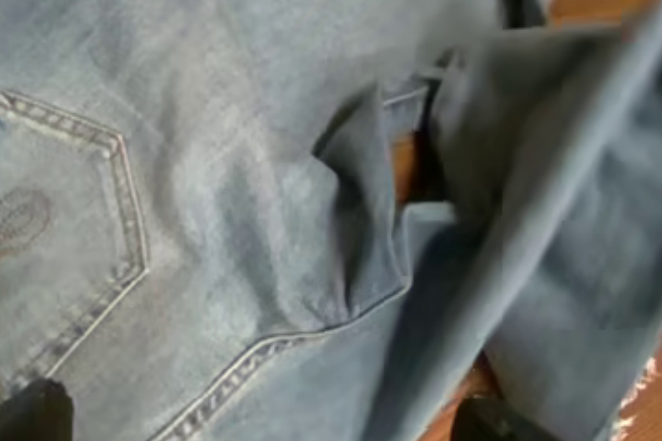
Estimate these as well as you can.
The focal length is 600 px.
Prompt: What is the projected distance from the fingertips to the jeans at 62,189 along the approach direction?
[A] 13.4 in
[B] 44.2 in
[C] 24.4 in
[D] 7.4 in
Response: [D] 7.4 in

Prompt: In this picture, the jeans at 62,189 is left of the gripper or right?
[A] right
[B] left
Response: [B] left

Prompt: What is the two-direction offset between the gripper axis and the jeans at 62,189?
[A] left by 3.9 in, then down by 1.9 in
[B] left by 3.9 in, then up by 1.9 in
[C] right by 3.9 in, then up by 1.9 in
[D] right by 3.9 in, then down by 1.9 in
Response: [A] left by 3.9 in, then down by 1.9 in

